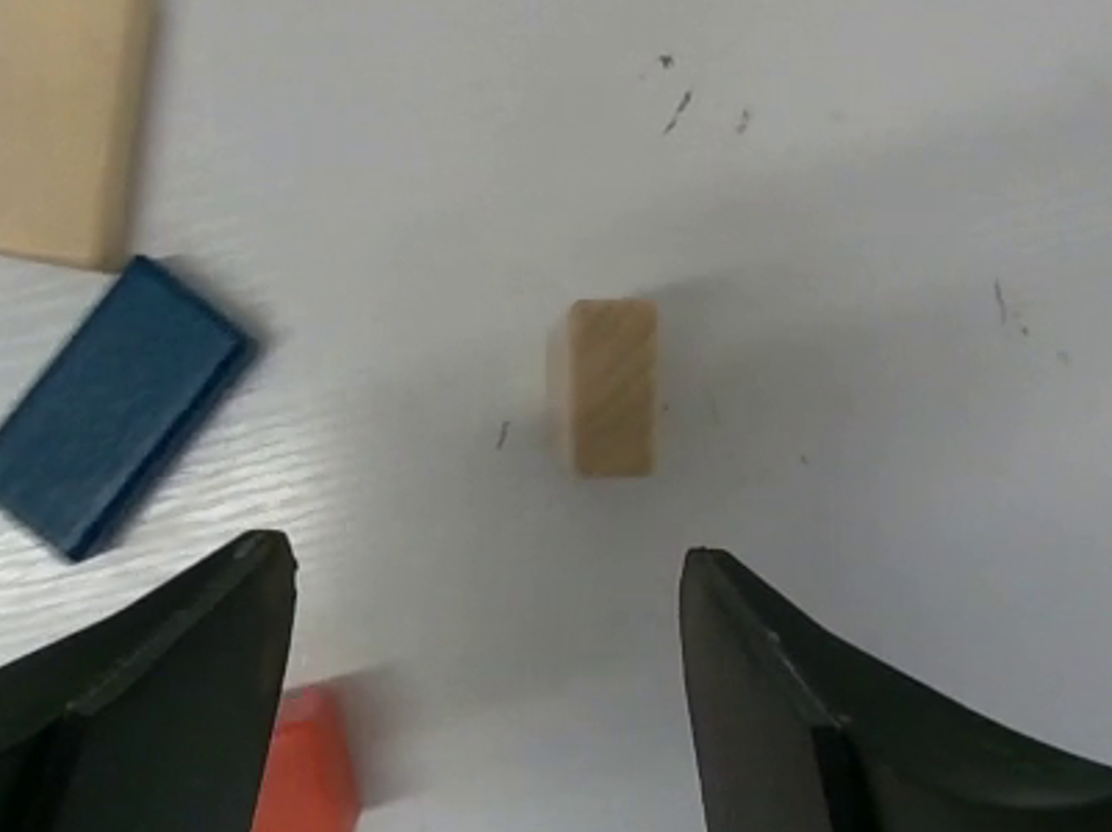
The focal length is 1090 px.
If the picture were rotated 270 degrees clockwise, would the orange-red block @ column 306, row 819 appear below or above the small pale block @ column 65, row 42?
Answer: above
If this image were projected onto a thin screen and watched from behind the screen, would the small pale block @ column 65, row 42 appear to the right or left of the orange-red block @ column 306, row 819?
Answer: right
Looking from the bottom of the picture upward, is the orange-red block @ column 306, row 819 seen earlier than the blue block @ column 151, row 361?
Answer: yes
